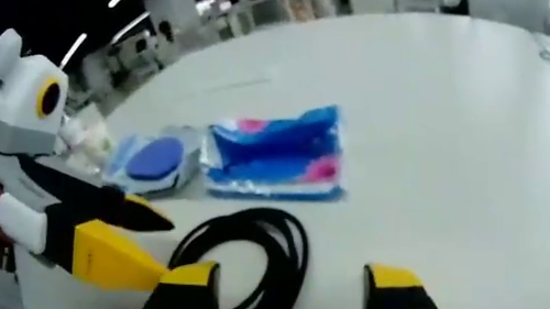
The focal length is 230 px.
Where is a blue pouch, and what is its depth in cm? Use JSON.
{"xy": [257, 158], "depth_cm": 21.9}
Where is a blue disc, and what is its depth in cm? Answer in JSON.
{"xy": [157, 159], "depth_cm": 27.3}
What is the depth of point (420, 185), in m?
0.16
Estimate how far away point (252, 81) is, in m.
0.41
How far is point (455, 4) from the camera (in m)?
1.38
